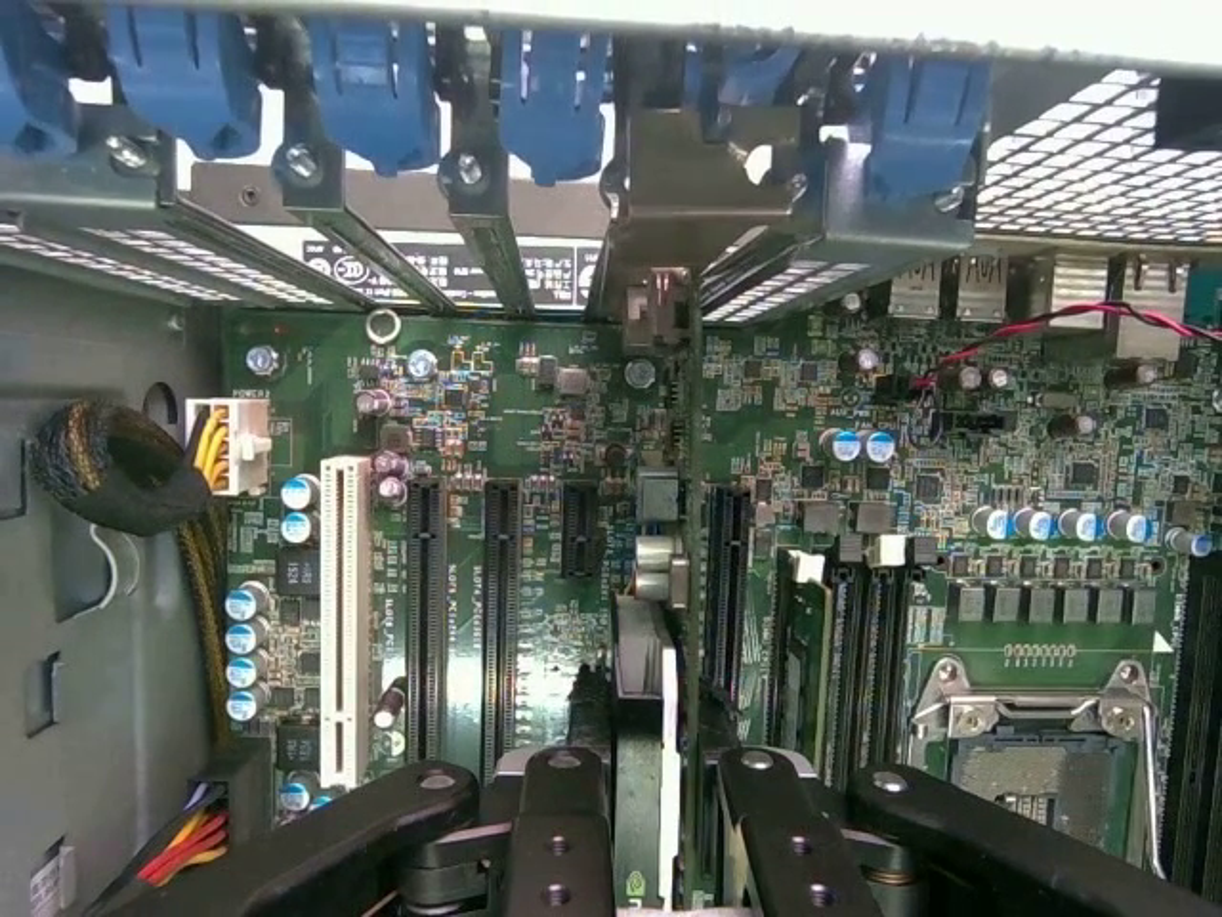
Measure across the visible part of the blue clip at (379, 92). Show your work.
Real size ≈ 1.2 cm
Edges: (320, 100), (432, 86)
Apparent size = √((432 - 320)² + (100 - 86)²) = 113 px
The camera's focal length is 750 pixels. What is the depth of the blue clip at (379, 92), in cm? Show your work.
Distance from the camera = focal length × real size / apparent size = 750 × 1.2 / 113 = 8.0 cm
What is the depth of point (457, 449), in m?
0.20
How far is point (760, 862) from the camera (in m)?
0.08
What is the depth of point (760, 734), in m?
0.21
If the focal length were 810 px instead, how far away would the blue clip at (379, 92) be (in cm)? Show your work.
Distance from the camera = focal length × real size / apparent size = 810 × 1.2 / 113 = 8.6 cm
